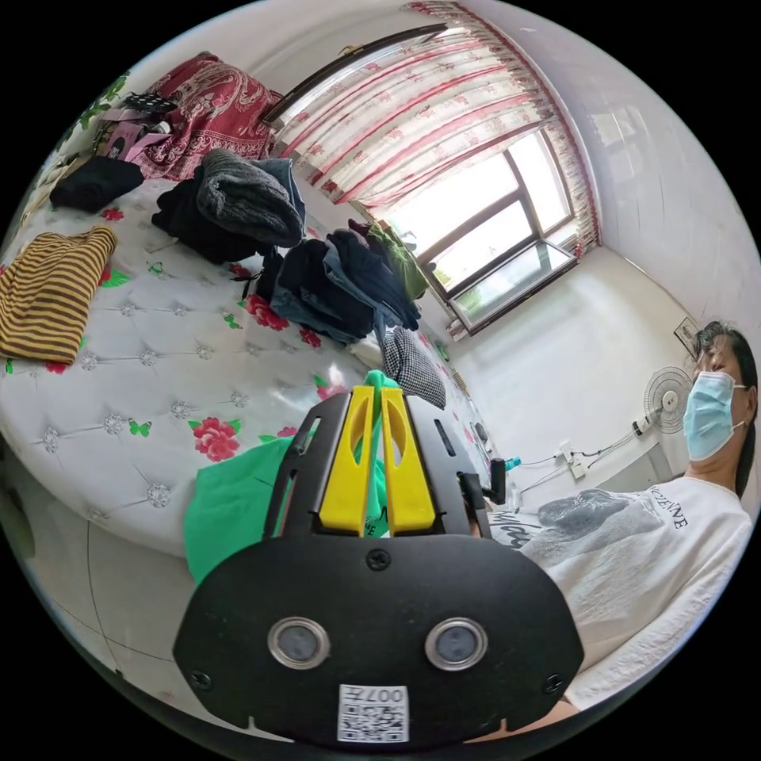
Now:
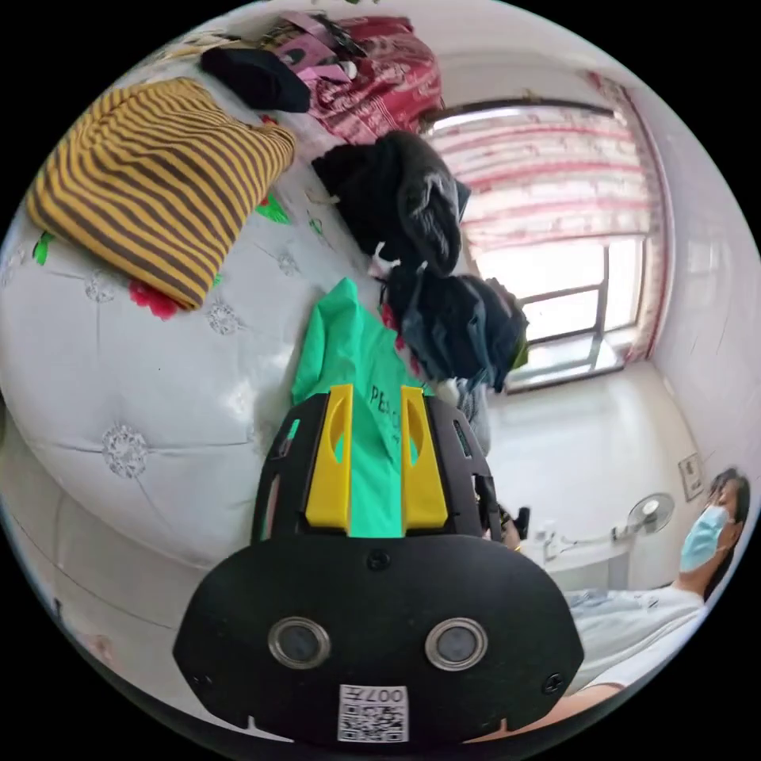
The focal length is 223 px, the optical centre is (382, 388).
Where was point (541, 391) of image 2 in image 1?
[504, 317]
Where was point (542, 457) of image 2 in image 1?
[535, 381]
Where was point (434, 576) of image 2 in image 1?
on the gripper
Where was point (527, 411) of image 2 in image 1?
[501, 343]
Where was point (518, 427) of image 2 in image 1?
[500, 362]
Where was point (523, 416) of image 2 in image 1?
[500, 350]
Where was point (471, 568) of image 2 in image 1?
on the gripper
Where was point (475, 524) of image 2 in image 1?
on the gripper
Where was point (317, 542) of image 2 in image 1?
on the gripper
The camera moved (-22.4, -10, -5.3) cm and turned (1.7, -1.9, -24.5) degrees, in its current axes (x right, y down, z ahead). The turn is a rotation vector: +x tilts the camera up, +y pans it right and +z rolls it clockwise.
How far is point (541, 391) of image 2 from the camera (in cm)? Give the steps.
Same point in image 1: (504, 317)
Lens distortion: too large to triangulate
Estimated depth ≈ 252.8 cm
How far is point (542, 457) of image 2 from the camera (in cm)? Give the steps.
Same point in image 1: (535, 381)
Lens distortion: too large to triangulate
Estimated depth ≈ 215.5 cm
